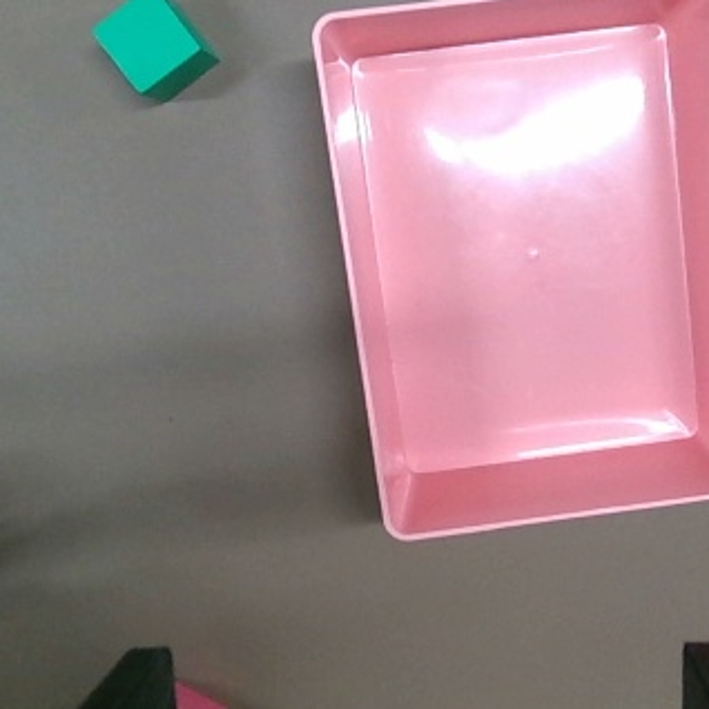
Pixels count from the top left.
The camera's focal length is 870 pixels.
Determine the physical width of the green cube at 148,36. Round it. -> Approximately 5 centimetres.
